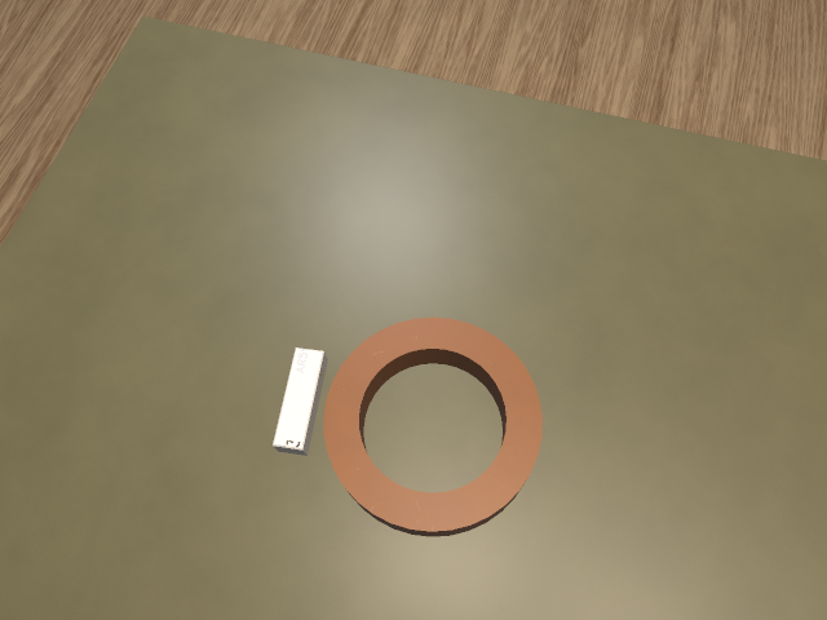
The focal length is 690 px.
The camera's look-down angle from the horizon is 66 deg.
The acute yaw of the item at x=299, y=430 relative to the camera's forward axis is 14 deg.
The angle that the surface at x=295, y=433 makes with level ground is 0 deg.
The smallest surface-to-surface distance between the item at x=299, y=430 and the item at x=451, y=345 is 9 mm.
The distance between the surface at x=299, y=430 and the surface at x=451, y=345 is 93 mm.
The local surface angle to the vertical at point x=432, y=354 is 1 deg.
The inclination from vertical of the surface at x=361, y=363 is 90 deg.
